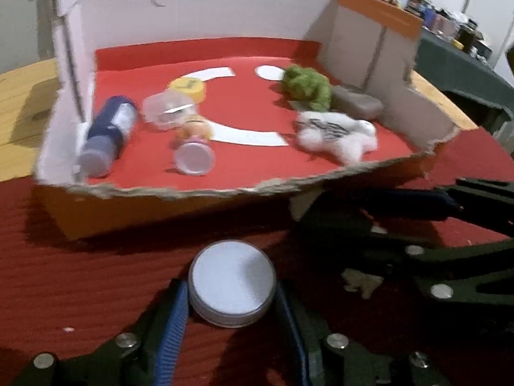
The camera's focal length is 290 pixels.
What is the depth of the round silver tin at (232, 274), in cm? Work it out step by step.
Physical size ≈ 4.1 cm
Opposite edges: (232, 239), (232, 328)
Size in pixels = 328 - 239 = 89 px
Depth = focal length * physical size / size in pixels = 290 * 4.1 / 89 = 13.4 cm
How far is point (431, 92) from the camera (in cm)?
37.9
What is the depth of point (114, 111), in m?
0.161
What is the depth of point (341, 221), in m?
0.138
